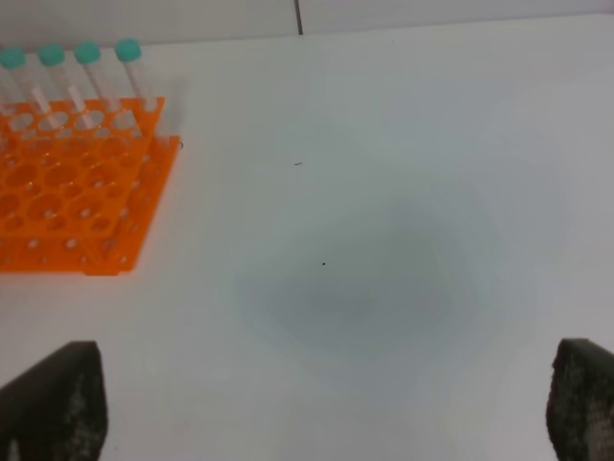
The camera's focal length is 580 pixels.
Q: Find the depth of the bare white table at (385, 241). Use millimetres. No need to be exact. Write numbers in words.
A: Four hundred seventy-eight millimetres
Q: As seen in the photo, which lies farther from the camera: point (81, 118) or point (342, 275)?
A: Point (81, 118)
Q: How far from the camera would you say point (218, 400) is in millimetres? No need to be exact. Write numbers in words.
A: Four hundred two millimetres
Q: What's the camera depth reading for point (240, 308) in millimetres? No need to be exact. Write numbers in words.
A: Four hundred fifty-one millimetres
Q: For this image, determine the depth of point (172, 247). Use millimetres. No need to be exact. Write numbers in words.
A: Five hundred two millimetres
